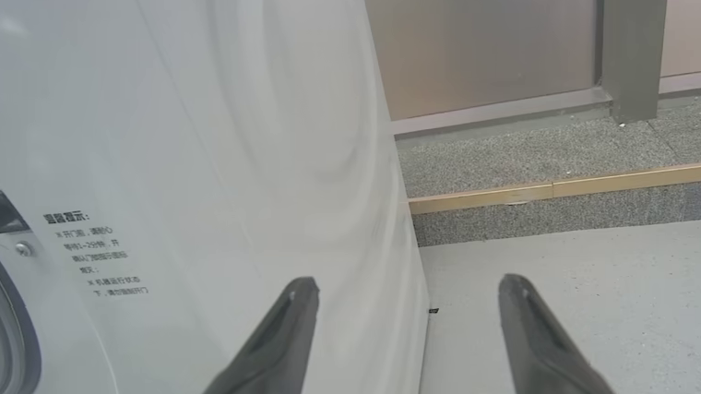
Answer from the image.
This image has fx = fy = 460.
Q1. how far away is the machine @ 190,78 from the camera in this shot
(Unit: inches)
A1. 9.4

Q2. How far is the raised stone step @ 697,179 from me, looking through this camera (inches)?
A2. 30.0

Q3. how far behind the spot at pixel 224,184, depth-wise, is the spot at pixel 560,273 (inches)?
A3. 20.3

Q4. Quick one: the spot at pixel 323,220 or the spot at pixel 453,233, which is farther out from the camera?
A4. spot at pixel 453,233

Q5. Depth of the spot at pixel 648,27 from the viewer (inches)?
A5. 34.7

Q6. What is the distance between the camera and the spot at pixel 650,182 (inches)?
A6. 31.1

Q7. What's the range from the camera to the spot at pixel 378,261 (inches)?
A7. 20.4

